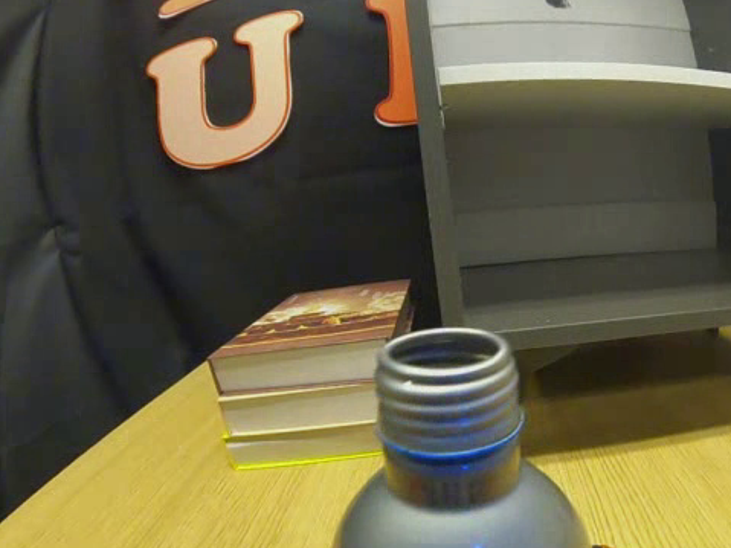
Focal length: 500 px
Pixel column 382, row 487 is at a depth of 10 cm.
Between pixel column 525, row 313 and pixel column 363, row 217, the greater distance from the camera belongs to pixel column 363, row 217.
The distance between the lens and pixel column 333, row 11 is 77 cm.
